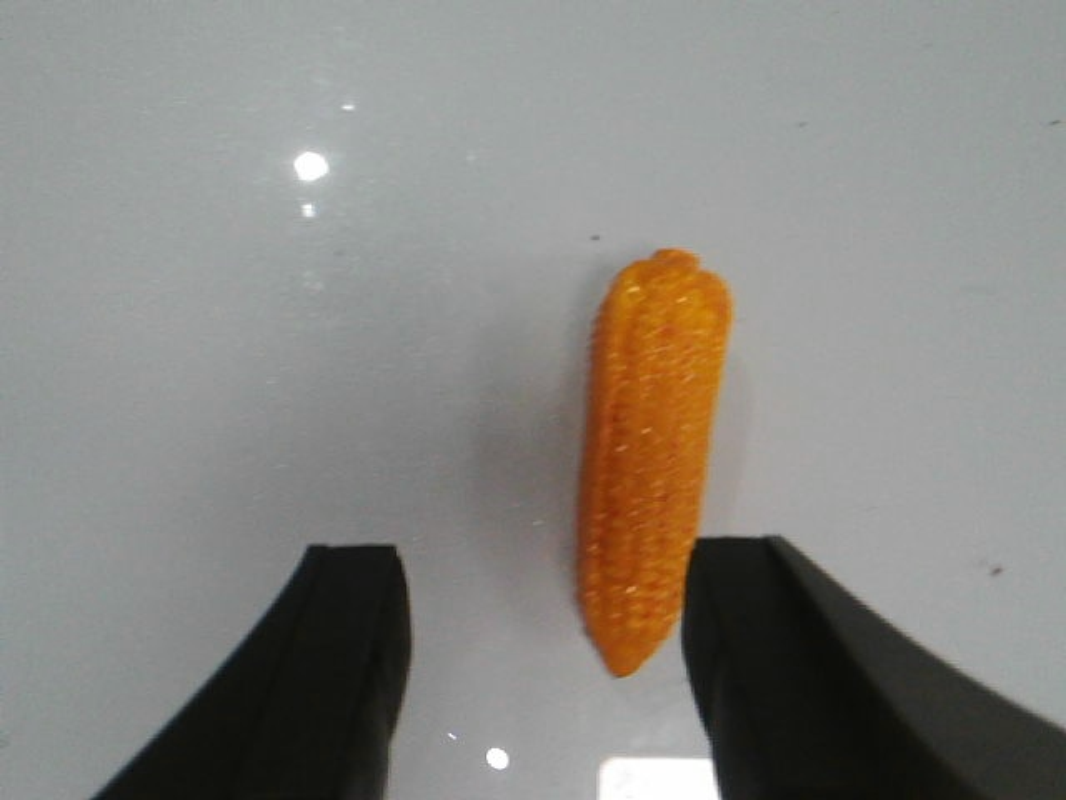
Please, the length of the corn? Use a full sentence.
The true length of the corn, not its pixel size, is 0.140 m.
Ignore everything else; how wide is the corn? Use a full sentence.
The corn measures 0.040 m across.
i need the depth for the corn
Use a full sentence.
The corn sits 0.268 m from the camera.
